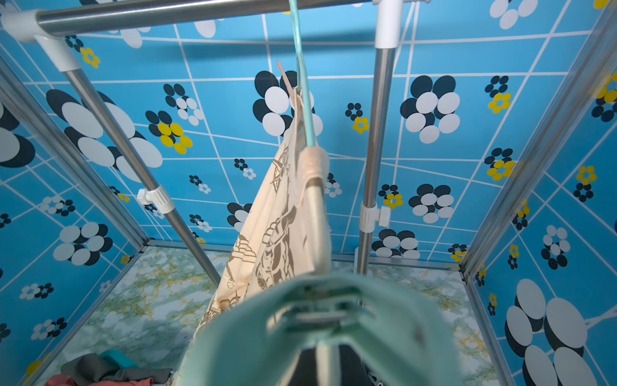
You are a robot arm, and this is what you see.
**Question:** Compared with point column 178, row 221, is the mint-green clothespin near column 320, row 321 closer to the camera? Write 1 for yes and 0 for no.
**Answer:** 1

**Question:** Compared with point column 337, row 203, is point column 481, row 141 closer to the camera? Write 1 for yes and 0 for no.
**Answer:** 1

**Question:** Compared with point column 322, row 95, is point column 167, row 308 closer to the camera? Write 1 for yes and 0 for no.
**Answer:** 0

